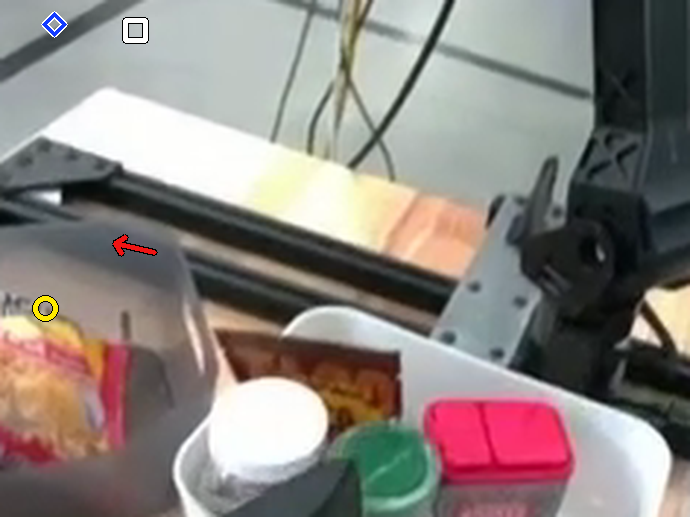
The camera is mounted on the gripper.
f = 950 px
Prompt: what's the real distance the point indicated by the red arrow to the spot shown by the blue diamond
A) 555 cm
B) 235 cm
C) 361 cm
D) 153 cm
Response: B

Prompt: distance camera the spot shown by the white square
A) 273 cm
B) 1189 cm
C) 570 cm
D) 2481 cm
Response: A

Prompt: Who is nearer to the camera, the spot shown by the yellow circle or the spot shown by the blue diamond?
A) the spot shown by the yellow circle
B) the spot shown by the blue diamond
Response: A

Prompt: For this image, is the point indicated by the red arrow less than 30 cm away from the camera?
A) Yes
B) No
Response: B

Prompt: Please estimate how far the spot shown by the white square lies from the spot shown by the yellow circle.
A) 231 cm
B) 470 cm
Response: A

